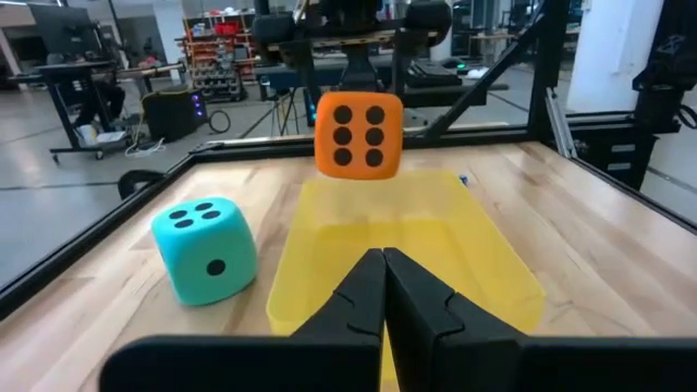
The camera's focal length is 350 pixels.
**In an unaltered print of this photo, which half, right or left, should you tell a friend to check for the teal die at (x=202, y=233)?**
left

**With the picture turned half a revolution, where would the gripper lie relative to the teal die at (x=202, y=233), right or left?**
left

